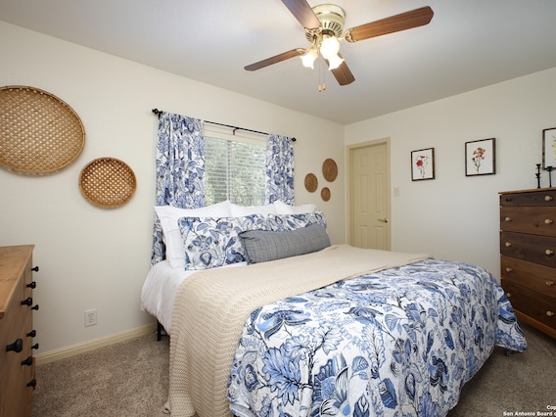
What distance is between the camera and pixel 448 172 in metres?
3.31

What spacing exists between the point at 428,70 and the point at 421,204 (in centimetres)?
162

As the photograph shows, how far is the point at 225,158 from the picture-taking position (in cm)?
299

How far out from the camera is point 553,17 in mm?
1850

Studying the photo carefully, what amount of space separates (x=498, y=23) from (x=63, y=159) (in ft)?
10.7

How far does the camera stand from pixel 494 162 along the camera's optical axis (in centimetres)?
295

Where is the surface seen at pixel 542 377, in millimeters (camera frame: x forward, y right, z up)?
(1793, 1710, -1092)

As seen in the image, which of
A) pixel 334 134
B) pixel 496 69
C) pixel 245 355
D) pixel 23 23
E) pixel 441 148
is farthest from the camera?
pixel 334 134

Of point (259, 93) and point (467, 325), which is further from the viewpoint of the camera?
point (259, 93)

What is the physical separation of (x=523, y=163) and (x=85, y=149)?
4.03 metres

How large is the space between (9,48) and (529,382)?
4.07 metres

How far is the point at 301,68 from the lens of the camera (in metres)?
2.50

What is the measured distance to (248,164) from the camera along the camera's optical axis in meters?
3.17

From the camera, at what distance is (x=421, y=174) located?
139 inches

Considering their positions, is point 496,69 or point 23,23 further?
point 496,69

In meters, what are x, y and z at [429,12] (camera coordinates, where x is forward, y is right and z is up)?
(1.32, 0.72, 0.94)

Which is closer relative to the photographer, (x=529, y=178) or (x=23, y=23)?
(x=23, y=23)

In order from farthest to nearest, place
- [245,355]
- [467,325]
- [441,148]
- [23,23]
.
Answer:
1. [441,148]
2. [23,23]
3. [467,325]
4. [245,355]

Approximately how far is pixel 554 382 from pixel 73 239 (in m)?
3.45

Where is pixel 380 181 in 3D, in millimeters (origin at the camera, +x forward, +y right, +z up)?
(4004, 1483, 392)

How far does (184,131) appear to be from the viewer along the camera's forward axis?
2.59 m

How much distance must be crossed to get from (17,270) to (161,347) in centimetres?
150

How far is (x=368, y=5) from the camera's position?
1.70m
